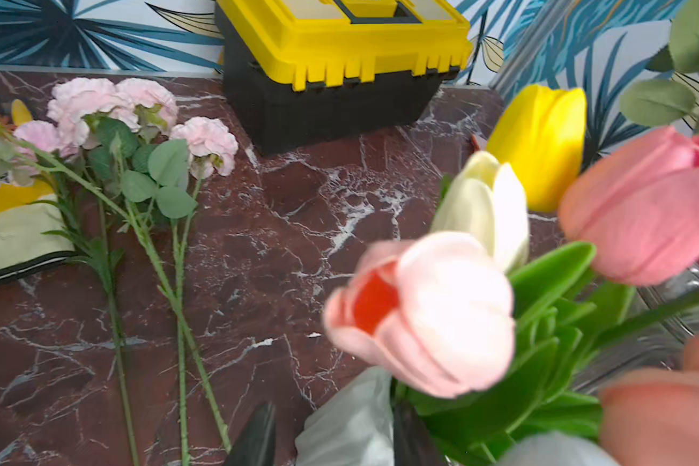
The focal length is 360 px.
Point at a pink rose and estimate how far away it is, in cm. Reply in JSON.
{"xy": [419, 314], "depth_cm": 6.5}
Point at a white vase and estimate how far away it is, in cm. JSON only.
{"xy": [344, 442], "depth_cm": 22.1}
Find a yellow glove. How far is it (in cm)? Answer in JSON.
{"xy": [8, 249], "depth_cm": 32.0}
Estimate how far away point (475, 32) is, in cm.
77.7
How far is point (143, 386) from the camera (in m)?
0.310
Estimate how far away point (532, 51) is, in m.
0.841
